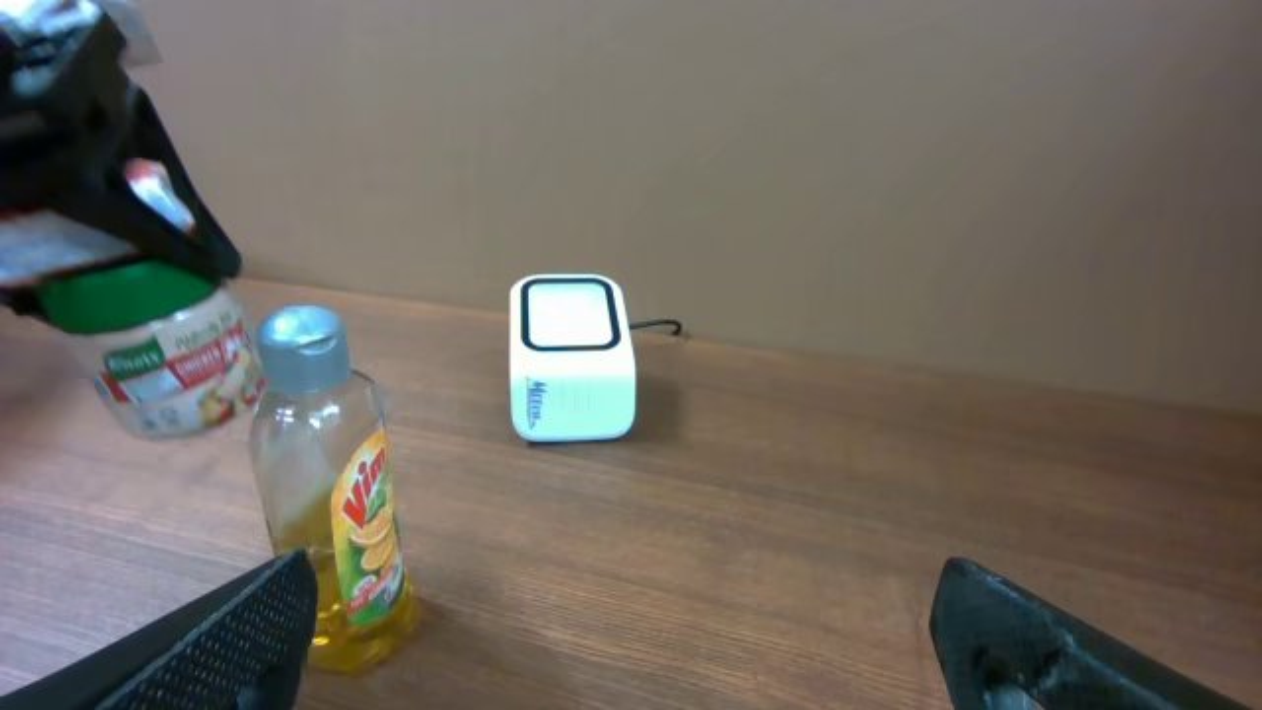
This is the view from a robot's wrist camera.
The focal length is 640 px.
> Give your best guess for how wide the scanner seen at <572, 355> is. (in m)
0.089 m
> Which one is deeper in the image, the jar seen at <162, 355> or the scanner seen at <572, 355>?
The scanner
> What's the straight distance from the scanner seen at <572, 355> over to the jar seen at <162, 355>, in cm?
24.5 cm
